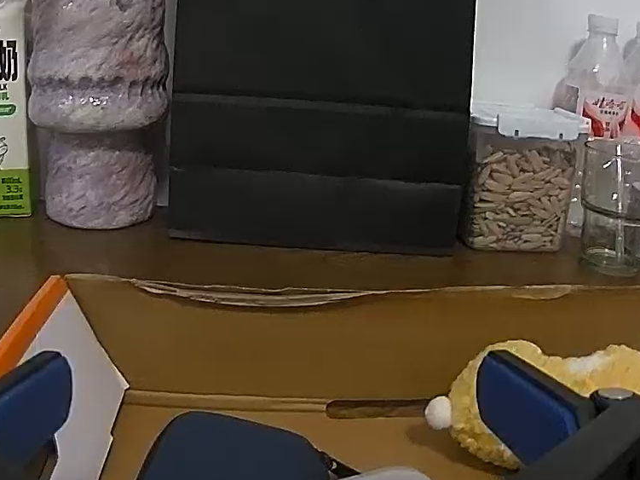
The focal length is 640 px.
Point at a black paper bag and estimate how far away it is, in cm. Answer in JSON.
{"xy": [324, 55], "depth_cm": 53.0}
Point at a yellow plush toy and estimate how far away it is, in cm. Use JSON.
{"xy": [614, 371], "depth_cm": 23.9}
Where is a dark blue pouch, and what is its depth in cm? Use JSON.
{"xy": [230, 473], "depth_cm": 22.3}
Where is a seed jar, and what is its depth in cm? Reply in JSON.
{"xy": [520, 183], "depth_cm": 54.5}
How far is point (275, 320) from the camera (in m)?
0.309
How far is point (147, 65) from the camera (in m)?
0.556
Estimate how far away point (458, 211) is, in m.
0.546
